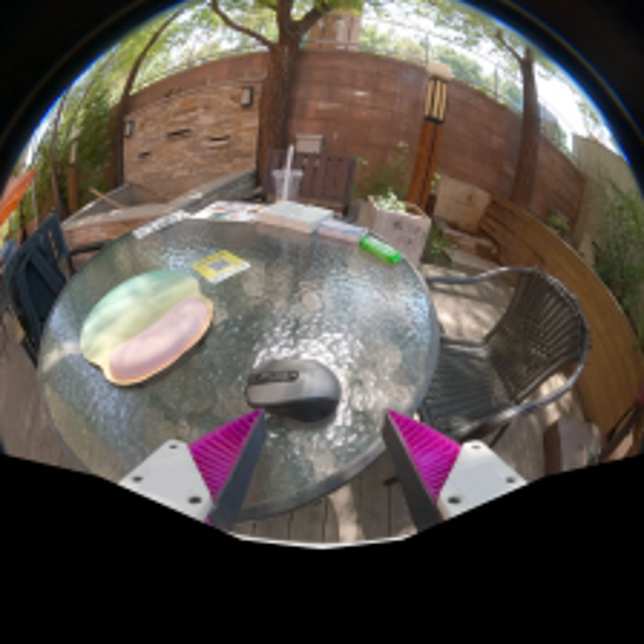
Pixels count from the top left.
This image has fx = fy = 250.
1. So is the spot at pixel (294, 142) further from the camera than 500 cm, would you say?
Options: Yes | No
No
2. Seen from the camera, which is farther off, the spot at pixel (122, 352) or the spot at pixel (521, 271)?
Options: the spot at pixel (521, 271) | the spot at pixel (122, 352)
the spot at pixel (521, 271)
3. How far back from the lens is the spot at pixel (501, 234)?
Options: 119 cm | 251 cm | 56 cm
251 cm
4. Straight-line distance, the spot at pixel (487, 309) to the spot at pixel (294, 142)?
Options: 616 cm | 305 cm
305 cm
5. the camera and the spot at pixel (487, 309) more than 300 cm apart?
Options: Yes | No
No
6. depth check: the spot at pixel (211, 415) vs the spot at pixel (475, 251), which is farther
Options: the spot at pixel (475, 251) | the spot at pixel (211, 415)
the spot at pixel (475, 251)
